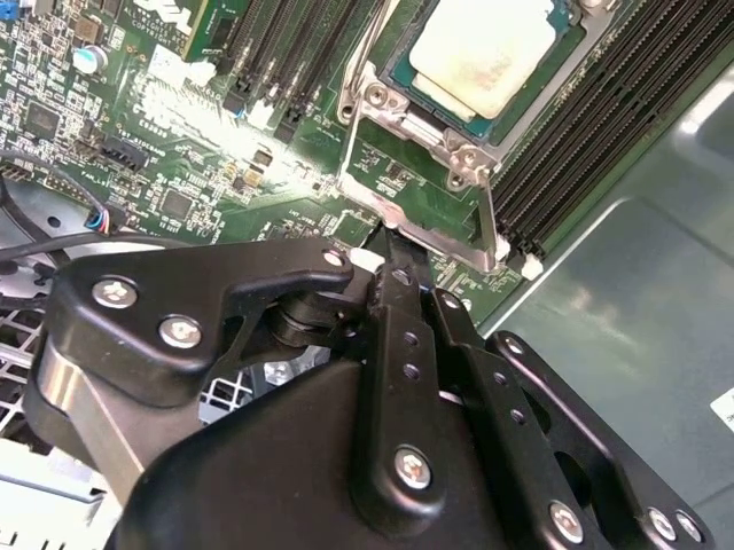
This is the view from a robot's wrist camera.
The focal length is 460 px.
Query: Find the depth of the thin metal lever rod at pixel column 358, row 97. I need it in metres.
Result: 0.175
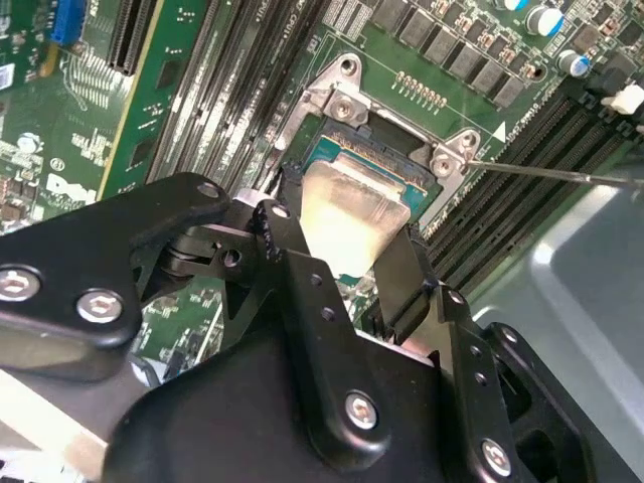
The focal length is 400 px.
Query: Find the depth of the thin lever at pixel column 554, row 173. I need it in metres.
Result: 0.121
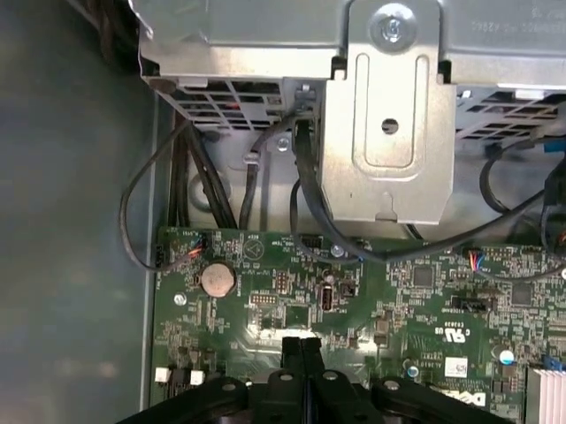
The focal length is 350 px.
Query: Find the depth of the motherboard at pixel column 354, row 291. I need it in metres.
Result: 0.211
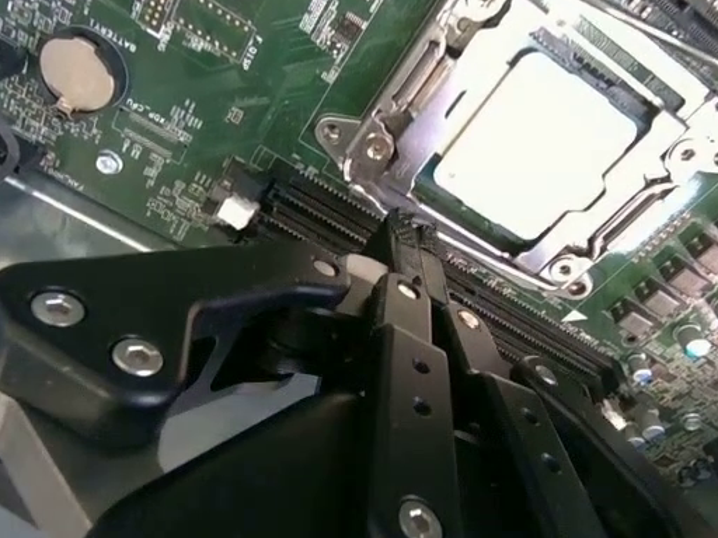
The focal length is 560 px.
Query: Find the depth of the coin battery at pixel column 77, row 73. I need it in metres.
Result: 0.150
